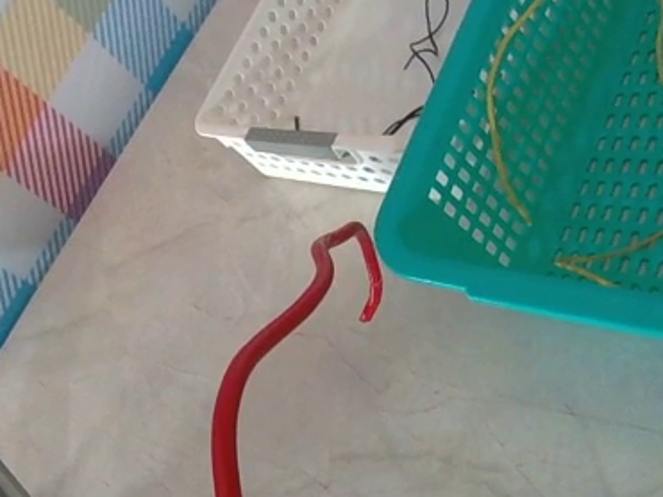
Find the real distance, not the image one, between the point at 456,136 and the teal basket located at 506,272. 9.9cm.
How far into the scene is the point at 417,381, counting from the camera? 42.9cm.
Along the viewing direction, how far away is the point at 456,136? 38.6cm.
Quick check: how far is the point at 444,108 from the point at 61,263? 46.9cm.
